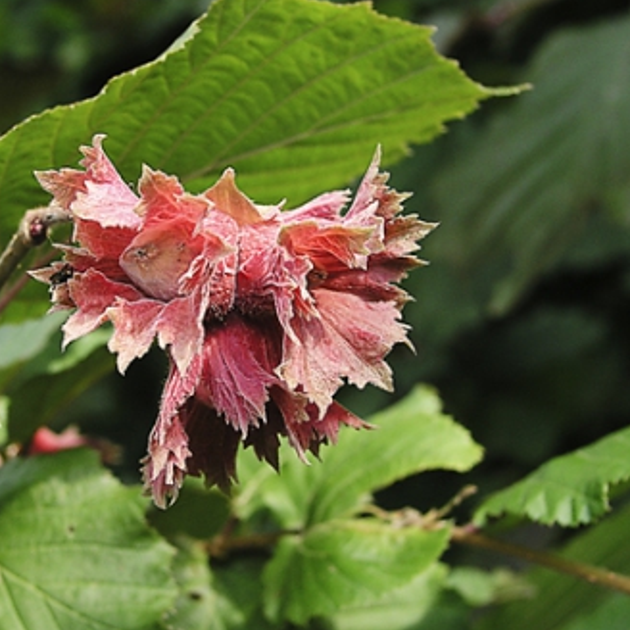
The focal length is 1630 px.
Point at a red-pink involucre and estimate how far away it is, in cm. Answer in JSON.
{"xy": [235, 304], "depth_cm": 22.7}
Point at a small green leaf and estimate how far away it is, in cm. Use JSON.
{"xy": [214, 121], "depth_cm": 27.5}
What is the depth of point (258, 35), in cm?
26.8
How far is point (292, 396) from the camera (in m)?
0.23
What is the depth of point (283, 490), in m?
0.32
